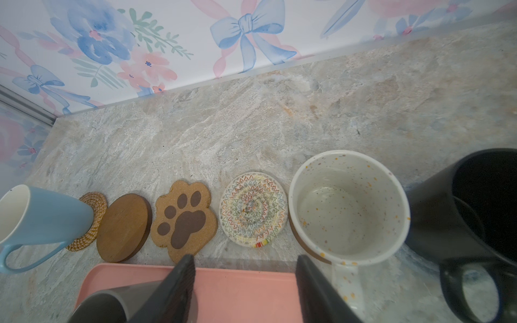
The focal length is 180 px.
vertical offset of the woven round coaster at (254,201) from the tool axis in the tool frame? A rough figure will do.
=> down by 0.09 metres
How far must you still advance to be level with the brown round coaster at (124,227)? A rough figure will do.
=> about 0.18 metres
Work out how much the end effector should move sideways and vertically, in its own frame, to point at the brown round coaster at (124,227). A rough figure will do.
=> left by 0.21 metres / down by 0.15 metres
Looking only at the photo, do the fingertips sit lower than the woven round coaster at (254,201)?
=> yes
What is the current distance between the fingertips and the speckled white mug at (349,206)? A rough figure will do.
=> about 0.19 metres
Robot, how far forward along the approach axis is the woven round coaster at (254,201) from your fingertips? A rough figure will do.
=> about 0.16 metres
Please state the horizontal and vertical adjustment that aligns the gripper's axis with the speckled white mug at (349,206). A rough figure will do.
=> right by 0.13 metres / down by 0.06 metres
